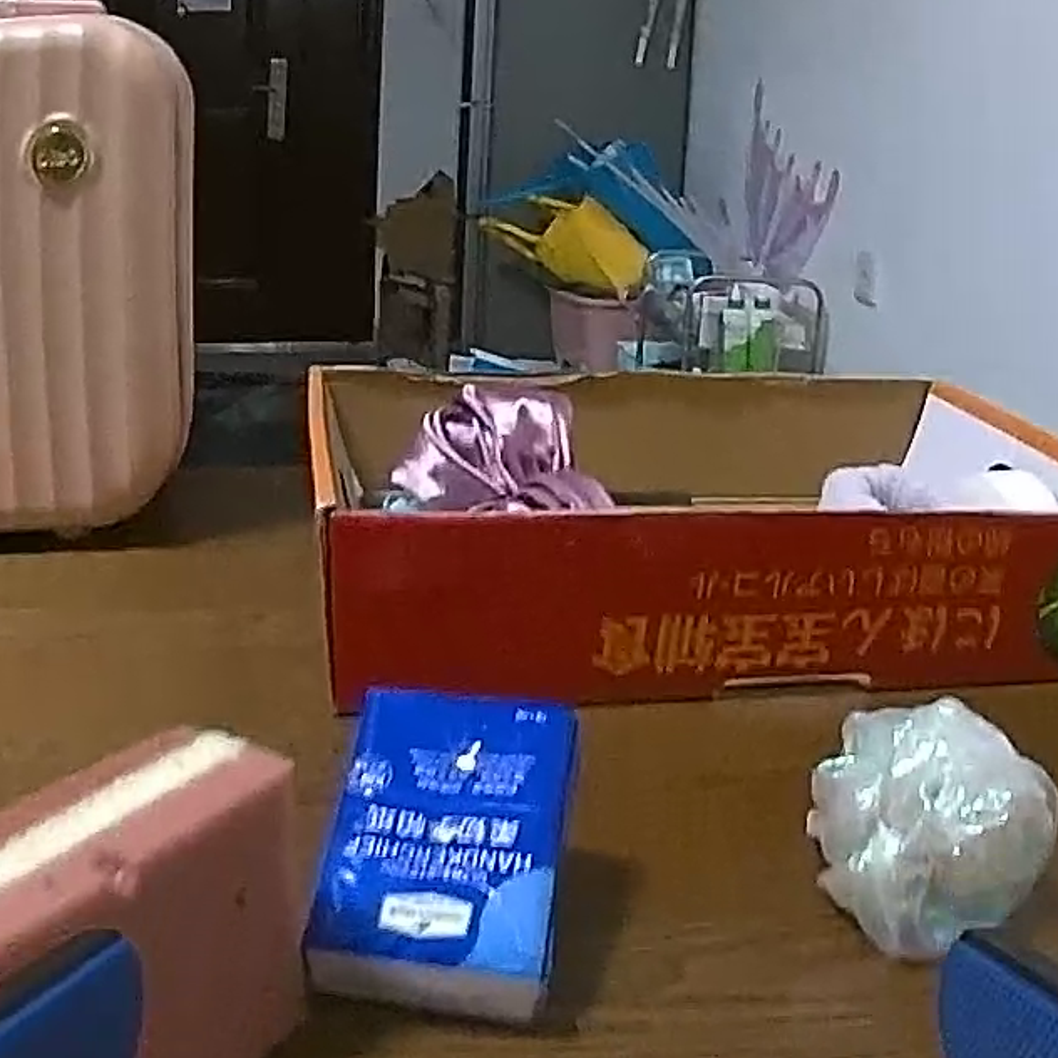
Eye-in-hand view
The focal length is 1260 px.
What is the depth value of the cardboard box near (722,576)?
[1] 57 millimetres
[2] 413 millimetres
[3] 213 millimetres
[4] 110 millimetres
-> 2
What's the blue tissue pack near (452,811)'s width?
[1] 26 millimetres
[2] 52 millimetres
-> 2
